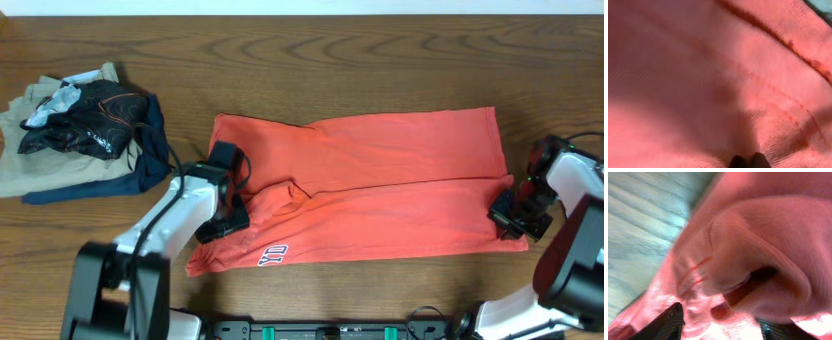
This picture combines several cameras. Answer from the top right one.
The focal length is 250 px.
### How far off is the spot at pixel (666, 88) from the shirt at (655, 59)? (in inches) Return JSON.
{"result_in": 0.4}

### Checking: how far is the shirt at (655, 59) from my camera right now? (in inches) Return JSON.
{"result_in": 3.0}

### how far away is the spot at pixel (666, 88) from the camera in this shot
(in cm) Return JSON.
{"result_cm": 8.3}

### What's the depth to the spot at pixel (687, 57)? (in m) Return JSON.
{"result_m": 0.077}

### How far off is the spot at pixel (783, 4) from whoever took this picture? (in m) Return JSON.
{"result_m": 0.069}

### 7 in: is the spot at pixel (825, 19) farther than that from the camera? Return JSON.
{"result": false}

